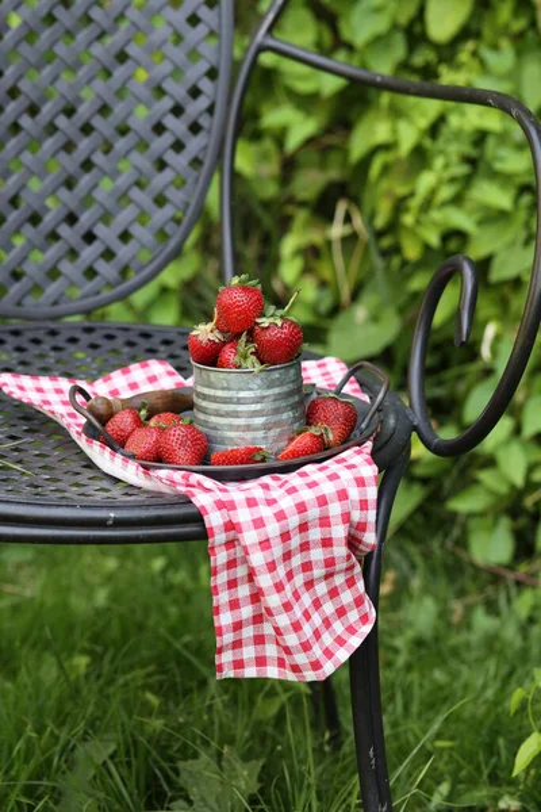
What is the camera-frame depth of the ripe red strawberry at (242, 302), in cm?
154.9
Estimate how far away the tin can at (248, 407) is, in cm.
154.5
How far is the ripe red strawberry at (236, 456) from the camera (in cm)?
152.4
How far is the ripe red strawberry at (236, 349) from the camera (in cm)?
154.2
